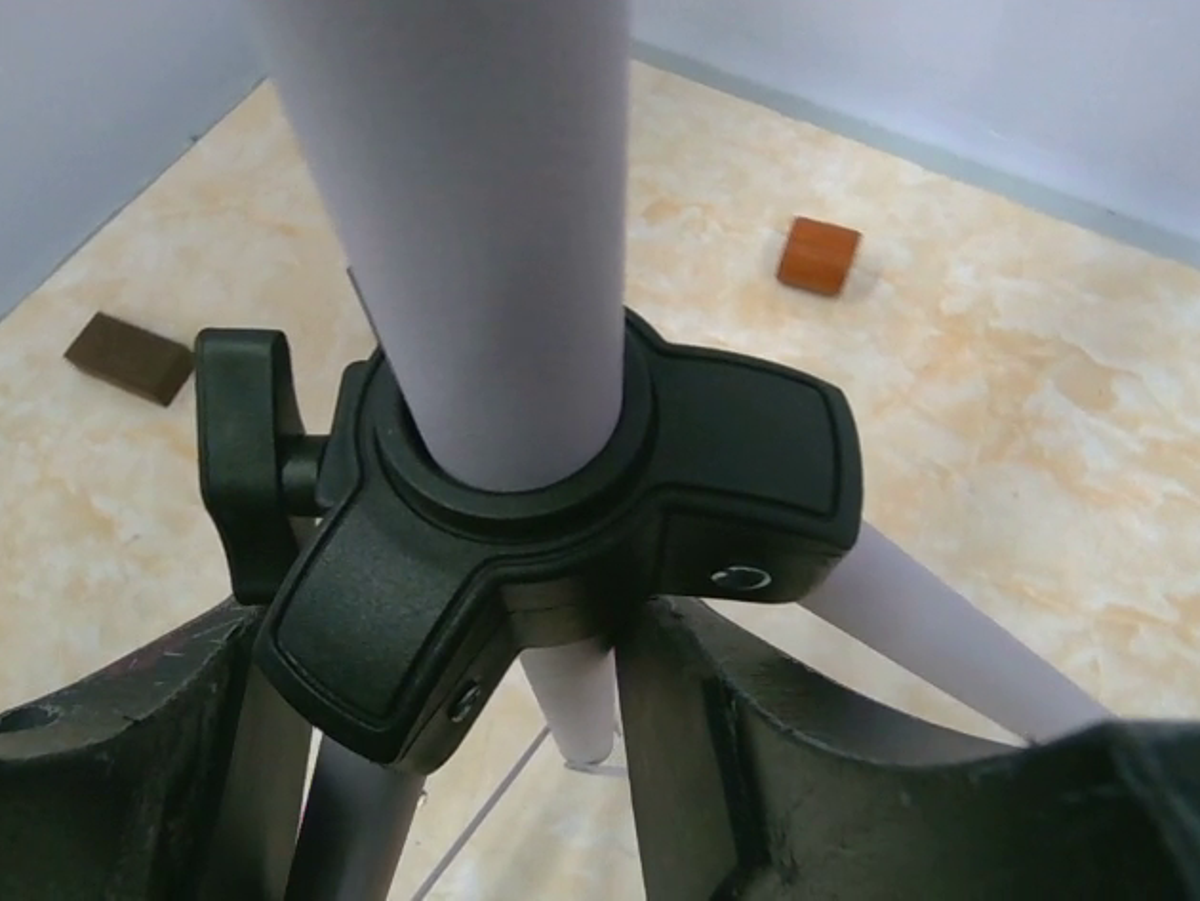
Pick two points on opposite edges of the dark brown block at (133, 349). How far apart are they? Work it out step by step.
True size ≈ 3.2 cm
Edge pixels: (118, 388), (142, 328)
Size in pixels = √((142 − 118)² + (388 − 328)²) = 65 px
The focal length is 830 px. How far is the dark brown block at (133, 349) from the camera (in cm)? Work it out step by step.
Depth = focal length × true size ÷ size in pixels = 830 × 3.2 ÷ 65 = 40.9 cm
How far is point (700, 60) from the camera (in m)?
0.473
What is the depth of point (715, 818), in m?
0.084
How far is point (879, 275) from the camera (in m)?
0.384
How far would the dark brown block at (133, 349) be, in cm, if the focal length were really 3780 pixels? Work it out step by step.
Depth = focal length × true size ÷ size in pixels = 3780 × 3.2 ÷ 65 = 186.1 cm
